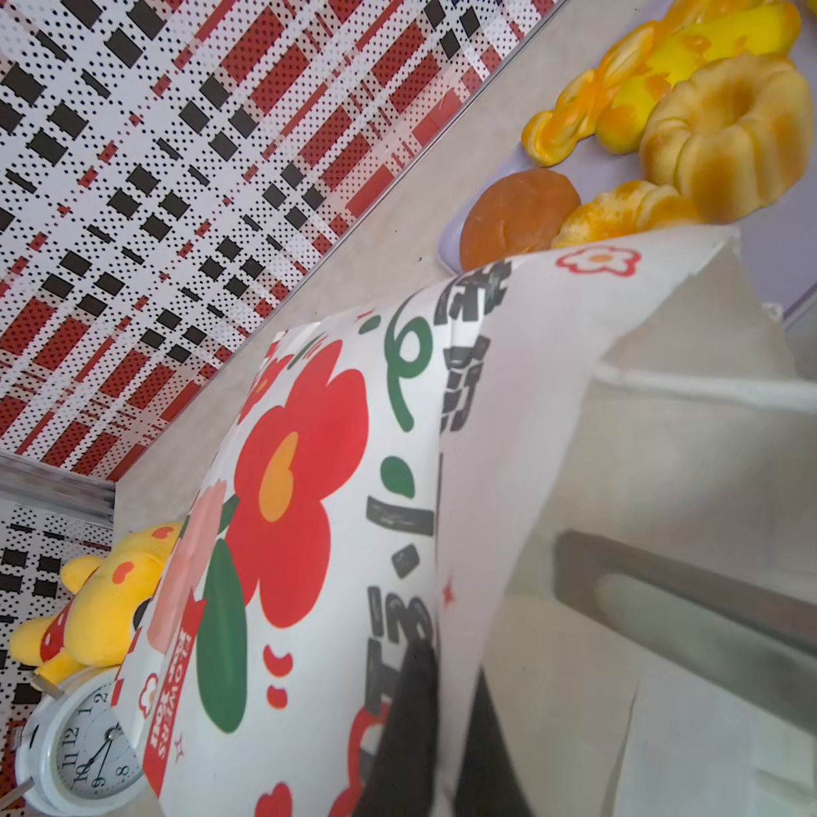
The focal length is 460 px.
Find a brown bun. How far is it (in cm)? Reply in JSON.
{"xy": [523, 208], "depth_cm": 30.9}
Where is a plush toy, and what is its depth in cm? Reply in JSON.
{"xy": [78, 639], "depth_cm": 32.7}
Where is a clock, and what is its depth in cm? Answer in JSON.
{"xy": [78, 764], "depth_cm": 30.1}
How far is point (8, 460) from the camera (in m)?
0.544
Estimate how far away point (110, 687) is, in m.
0.324
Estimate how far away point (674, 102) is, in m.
0.276
